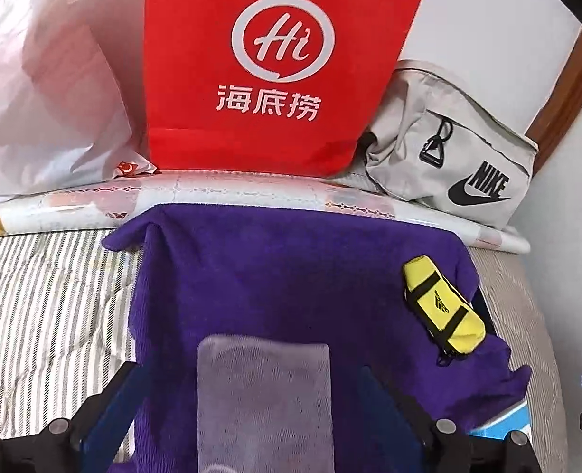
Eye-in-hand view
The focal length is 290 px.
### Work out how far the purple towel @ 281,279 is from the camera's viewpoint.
Its depth is about 0.236 metres.

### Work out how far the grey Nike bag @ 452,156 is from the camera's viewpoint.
Its depth is about 0.314 metres.

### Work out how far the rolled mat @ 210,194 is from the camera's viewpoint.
Its depth is about 0.232 metres.

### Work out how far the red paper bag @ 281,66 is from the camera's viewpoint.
Its depth is about 0.225 metres.

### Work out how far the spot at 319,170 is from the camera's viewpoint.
Its depth is about 0.331 metres.

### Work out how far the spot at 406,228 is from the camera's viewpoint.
Its depth is about 0.290 metres.

